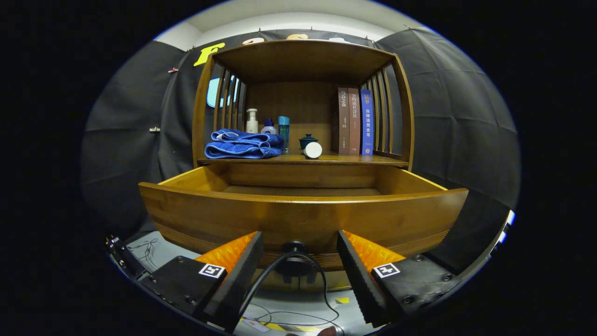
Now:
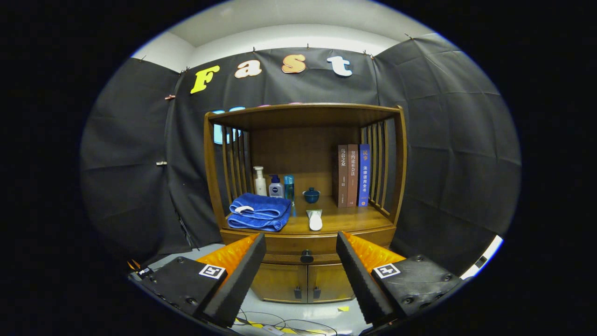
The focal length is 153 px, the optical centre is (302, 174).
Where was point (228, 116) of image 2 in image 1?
[230, 52]
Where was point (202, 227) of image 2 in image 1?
hidden
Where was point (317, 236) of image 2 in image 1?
[315, 162]
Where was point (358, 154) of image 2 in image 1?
[359, 97]
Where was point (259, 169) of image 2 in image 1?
[252, 110]
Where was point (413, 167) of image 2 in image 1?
[414, 137]
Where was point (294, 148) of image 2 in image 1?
[292, 99]
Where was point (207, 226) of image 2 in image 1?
hidden
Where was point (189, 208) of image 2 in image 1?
hidden
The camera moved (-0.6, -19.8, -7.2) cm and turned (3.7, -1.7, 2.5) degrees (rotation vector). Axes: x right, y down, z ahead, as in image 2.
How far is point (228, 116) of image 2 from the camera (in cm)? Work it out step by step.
In image 1: (230, 52)
Lens distortion: too large to triangulate
Depth by eye ≈ 36.4 cm
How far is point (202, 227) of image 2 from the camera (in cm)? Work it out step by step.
In image 1: hidden, so can't triangulate
Depth by eye ≈ 111.1 cm
